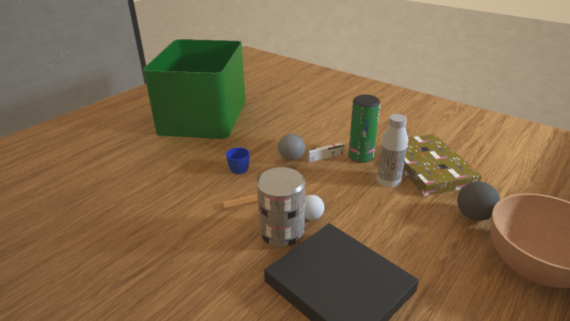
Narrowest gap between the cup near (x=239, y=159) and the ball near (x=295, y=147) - 0.06 m
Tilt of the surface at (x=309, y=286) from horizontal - 0°
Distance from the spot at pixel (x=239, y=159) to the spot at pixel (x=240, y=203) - 0.14 m
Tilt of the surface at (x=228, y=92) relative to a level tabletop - 90°
